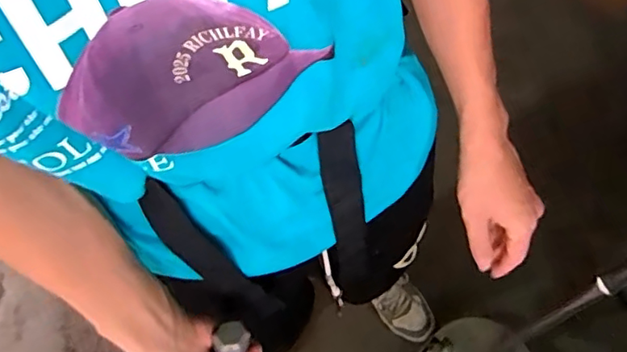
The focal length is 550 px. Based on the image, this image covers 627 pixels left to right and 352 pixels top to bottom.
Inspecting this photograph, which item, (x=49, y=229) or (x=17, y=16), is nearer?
(x=17, y=16)

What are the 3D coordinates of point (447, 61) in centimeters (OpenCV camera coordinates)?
(11.3, -9.7, 44.9)

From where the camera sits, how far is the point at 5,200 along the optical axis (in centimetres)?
38.3

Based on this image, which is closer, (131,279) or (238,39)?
(238,39)

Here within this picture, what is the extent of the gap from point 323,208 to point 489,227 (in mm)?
157

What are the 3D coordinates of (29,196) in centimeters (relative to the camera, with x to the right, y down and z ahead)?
(-18.5, 1.2, 39.2)

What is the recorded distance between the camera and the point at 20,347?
1326 millimetres

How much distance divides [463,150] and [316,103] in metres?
0.195

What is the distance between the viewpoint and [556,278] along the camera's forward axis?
4.069 feet

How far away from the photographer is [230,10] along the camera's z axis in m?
0.251

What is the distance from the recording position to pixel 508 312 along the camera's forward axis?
1246mm

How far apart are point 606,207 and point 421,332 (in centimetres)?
57.4

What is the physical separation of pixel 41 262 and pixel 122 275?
59mm

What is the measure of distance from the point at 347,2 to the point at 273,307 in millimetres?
360

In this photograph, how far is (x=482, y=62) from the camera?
43.9 centimetres

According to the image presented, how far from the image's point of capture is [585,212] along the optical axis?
1351mm

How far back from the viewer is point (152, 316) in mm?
462

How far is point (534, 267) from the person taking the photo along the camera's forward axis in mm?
1265

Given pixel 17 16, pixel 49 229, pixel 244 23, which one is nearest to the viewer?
pixel 17 16

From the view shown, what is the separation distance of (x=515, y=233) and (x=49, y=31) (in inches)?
15.85

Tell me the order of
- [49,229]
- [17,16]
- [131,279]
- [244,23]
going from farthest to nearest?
[131,279]
[49,229]
[244,23]
[17,16]

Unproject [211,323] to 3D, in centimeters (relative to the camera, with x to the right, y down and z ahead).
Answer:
(-8.7, 12.8, 51.6)
